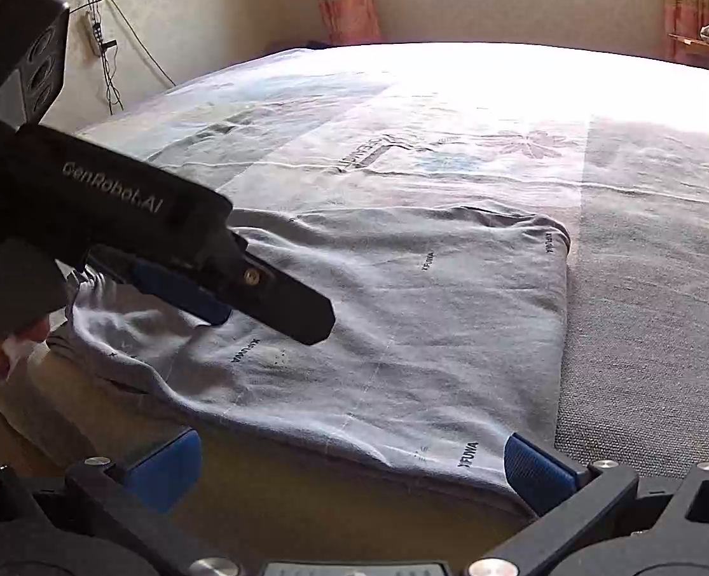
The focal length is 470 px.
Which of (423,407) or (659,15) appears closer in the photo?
(423,407)

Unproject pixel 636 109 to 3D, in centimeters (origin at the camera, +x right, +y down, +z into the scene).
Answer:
(42.1, -27.7, 58.9)

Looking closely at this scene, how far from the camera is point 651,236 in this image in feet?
0.982

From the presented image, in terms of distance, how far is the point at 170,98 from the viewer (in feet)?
3.772

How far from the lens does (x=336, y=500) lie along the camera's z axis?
180 mm

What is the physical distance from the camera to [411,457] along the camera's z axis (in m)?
0.177

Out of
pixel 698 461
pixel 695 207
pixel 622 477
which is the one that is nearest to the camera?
pixel 622 477

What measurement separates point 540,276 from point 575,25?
2.446 m

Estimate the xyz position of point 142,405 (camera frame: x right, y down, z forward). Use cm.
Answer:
(-11.4, 6.2, 23.2)

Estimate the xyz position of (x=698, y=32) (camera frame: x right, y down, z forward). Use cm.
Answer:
(163.9, -127.9, 158.8)

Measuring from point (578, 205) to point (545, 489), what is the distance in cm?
31.1

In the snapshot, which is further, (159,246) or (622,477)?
(159,246)

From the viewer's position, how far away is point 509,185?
1.303 ft

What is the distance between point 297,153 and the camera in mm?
531

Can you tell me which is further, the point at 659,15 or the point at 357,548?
the point at 659,15

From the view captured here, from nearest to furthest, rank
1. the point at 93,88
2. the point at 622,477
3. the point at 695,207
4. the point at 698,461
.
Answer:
the point at 622,477, the point at 698,461, the point at 695,207, the point at 93,88

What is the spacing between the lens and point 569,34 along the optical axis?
2.035m

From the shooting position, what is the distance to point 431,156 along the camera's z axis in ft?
1.566

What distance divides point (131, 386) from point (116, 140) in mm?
766

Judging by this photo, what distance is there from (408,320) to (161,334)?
0.458ft

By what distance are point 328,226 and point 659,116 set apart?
0.560 metres

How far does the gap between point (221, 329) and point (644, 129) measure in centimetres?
56.6

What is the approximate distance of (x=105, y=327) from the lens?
26.6cm
